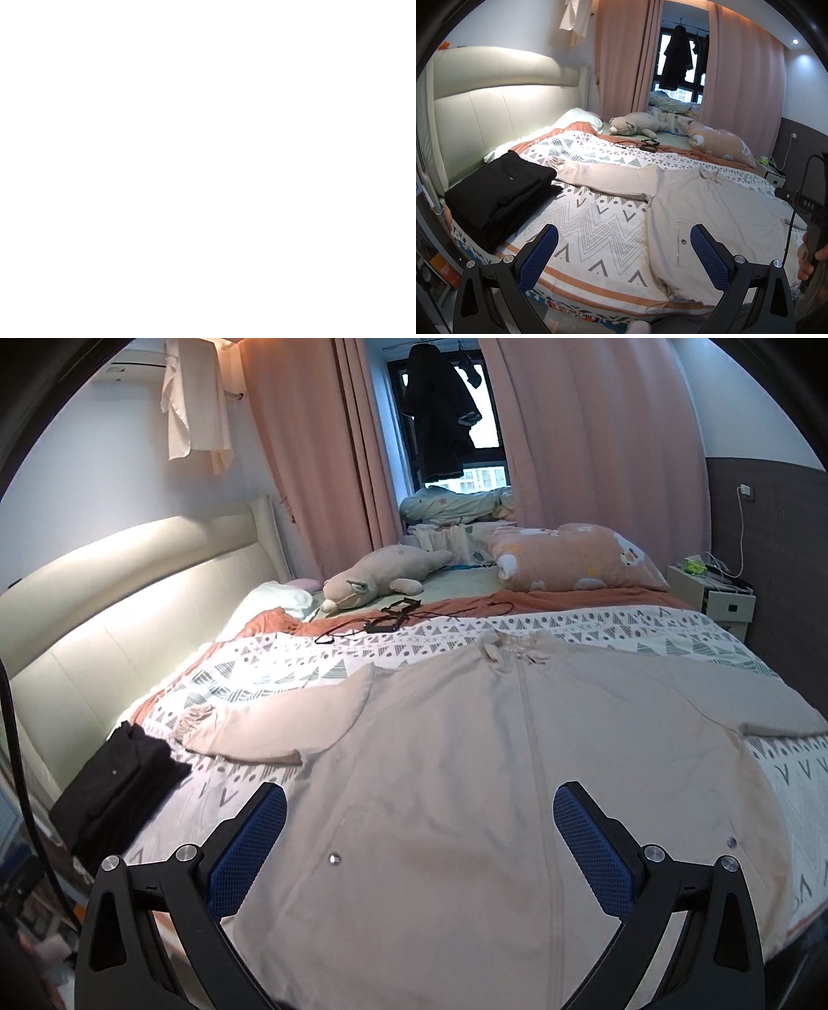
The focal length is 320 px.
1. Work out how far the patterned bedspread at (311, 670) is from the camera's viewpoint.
32.0 inches
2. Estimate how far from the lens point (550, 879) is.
9.9 inches
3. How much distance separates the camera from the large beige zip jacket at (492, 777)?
15.4 inches
